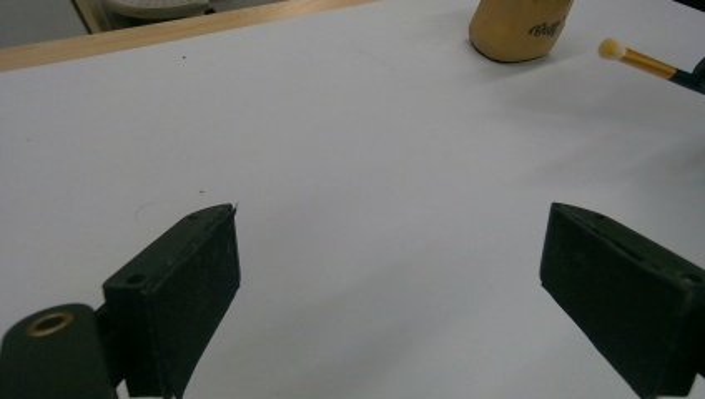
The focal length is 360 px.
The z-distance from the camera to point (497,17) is thirty-two centimetres.
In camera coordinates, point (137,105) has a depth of twenty-eight centimetres.
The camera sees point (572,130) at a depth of twenty-eight centimetres.
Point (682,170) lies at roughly twenty-six centimetres from the camera.
